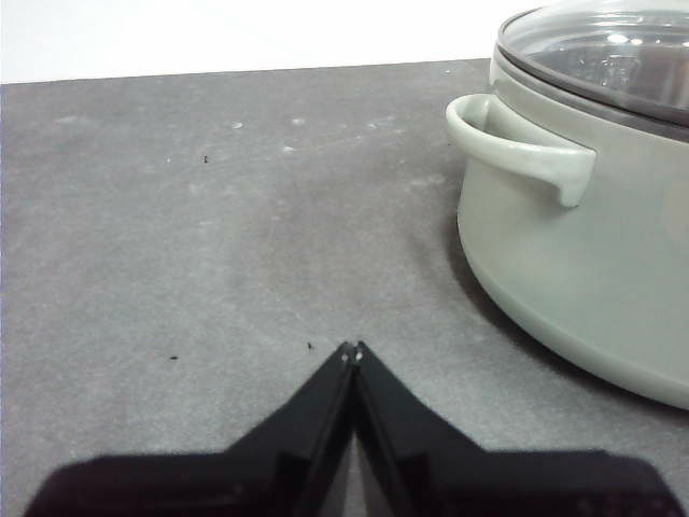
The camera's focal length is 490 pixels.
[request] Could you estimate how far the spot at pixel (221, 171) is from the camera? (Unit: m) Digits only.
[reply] 0.436
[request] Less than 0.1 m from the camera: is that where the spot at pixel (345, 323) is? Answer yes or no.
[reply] no
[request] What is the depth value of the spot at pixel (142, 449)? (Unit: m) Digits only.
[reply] 0.218
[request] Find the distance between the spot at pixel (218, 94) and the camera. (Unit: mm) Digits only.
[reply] 604
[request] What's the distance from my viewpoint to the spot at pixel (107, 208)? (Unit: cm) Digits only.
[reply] 38.4
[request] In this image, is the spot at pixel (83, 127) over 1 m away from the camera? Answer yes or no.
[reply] no
